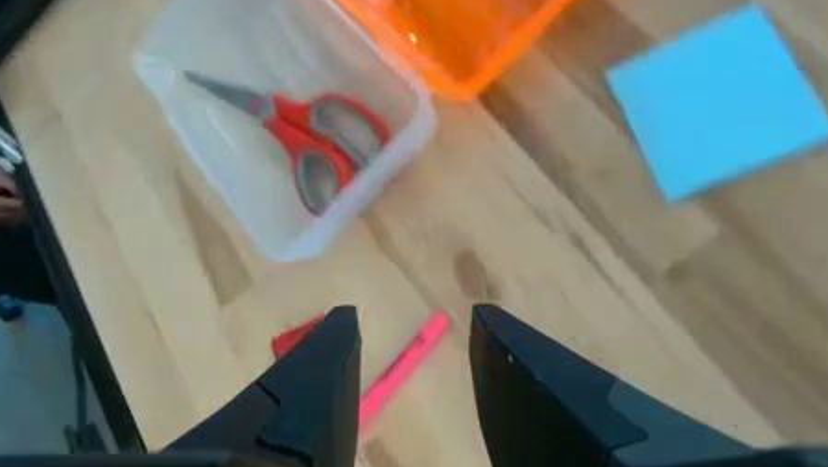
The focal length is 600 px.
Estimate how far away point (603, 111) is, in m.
0.32
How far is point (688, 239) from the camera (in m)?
0.29
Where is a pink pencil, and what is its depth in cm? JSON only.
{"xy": [434, 329], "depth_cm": 33.0}
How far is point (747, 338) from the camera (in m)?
0.27
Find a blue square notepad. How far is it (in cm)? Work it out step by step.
Pixel: (725, 107)
Endpoints: (687, 32), (753, 169)
Apparent size = sqrt((753 - 687)**2 + (169 - 32)**2) = 152 px
Physical size ~ 7.6 cm
Depth = focal length * physical size / apparent size = 600 * 7.6 / 152 = 30.0 cm
